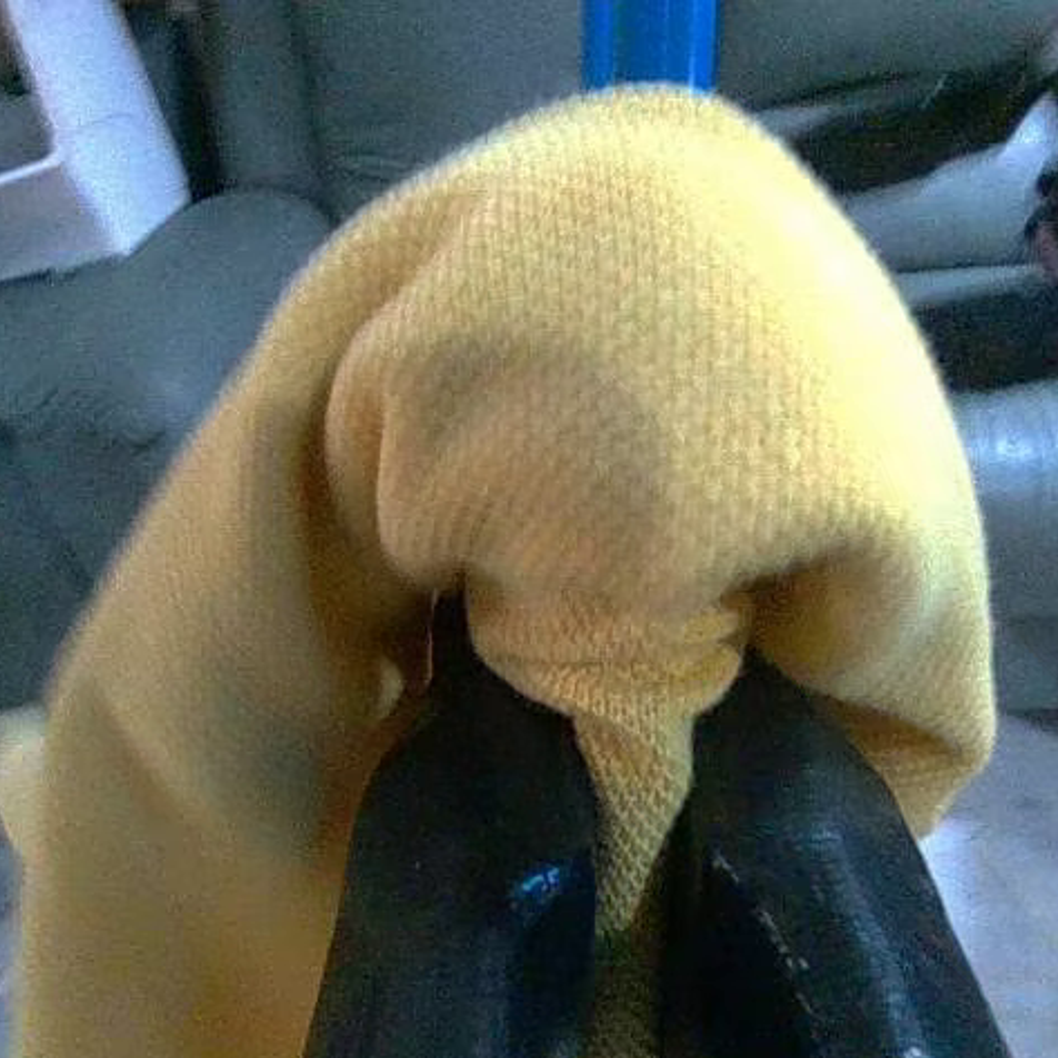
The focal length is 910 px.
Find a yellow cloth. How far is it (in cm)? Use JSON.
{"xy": [600, 381], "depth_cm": 5.6}
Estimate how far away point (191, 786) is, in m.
0.078
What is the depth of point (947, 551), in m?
0.064
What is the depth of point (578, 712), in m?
0.062
